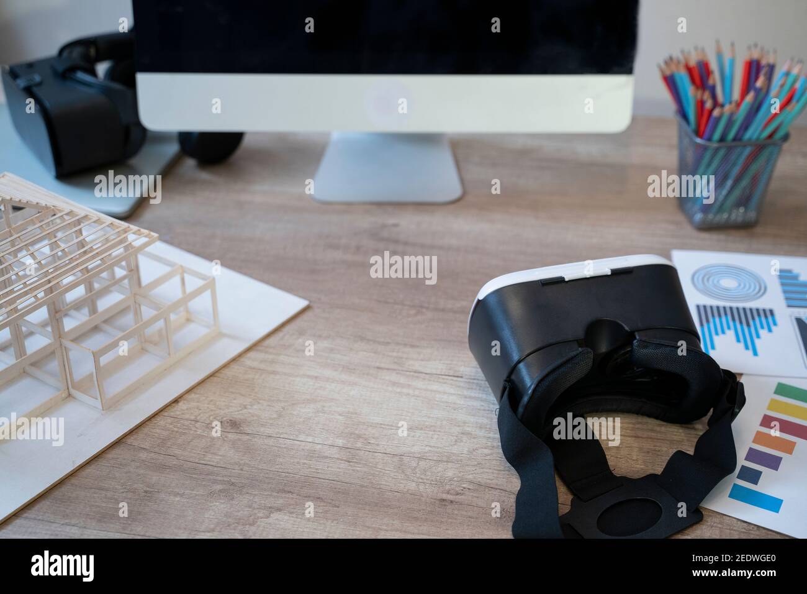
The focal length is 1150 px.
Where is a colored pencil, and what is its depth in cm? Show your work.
Position in the image: (721, 74)
Edge pixels: (718, 40), (724, 104)
Size in pixels = sqrt((724 - 718)**2 + (104 - 40)**2) = 64 px
Actual size ~ 6.6 cm
Depth = focal length * actual size / size in pixels = 1150 * 6.6 / 64 = 118.6 cm
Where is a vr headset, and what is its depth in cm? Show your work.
Position in the image: (599, 371)
Edge pixels: (553, 268), (657, 537)
Size in pixels = sqrt((657 - 553)**2 + (537 - 268)**2) = 288 px
Actual size ~ 23.6 cm
Depth = focal length * actual size / size in pixels = 1150 * 23.6 / 288 = 94.2 cm
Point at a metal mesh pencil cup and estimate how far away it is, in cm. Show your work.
Position in the image: (726, 180)
Edge pixels: (678, 184), (772, 172)
Size in pixels = sqrt((772 - 678)**2 + (184 - 172)**2) = 95 px
Actual size ~ 10.0 cm
Depth = focal length * actual size / size in pixels = 1150 * 10.0 / 95 = 121.1 cm
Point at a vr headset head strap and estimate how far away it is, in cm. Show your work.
Position in the image: (612, 486)
Edge pixels: (517, 494), (735, 462)
Size in pixels = sqrt((735 - 517)**2 + (494 - 462)**2) = 220 px
Actual size ~ 17.6 cm
Depth = focal length * actual size / size in pixels = 1150 * 17.6 / 220 = 92.0 cm
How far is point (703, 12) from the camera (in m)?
1.43
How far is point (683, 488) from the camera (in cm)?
91.7
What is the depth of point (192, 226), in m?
1.22
